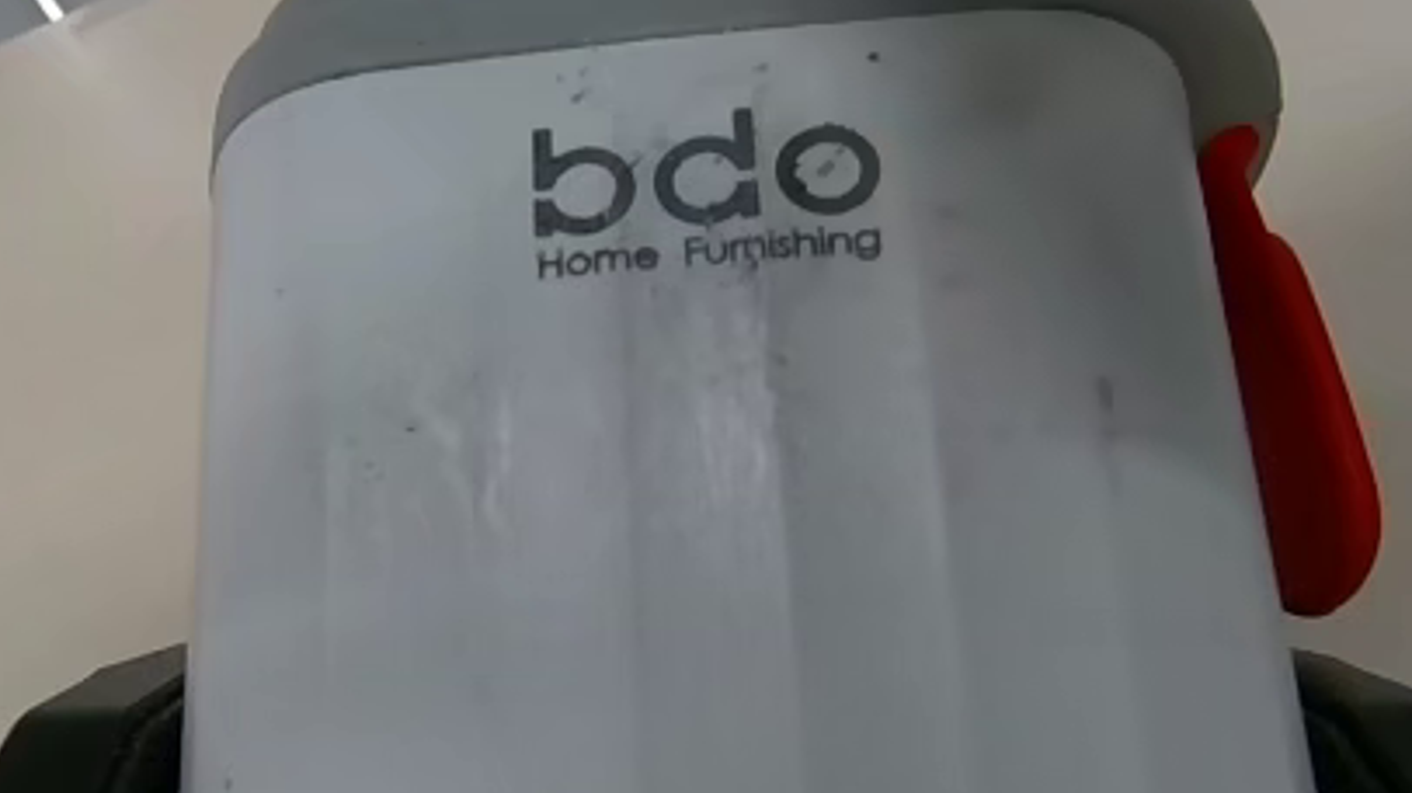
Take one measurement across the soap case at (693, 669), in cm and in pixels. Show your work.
Real size ≈ 5.9 cm
Edge pixels: (184, 705), (1284, 628)
Size in pixels = √((1284 - 184)² + (705 - 628)²) = 1103 px
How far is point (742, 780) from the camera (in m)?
0.065
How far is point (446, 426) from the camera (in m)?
0.074
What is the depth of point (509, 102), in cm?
8.0
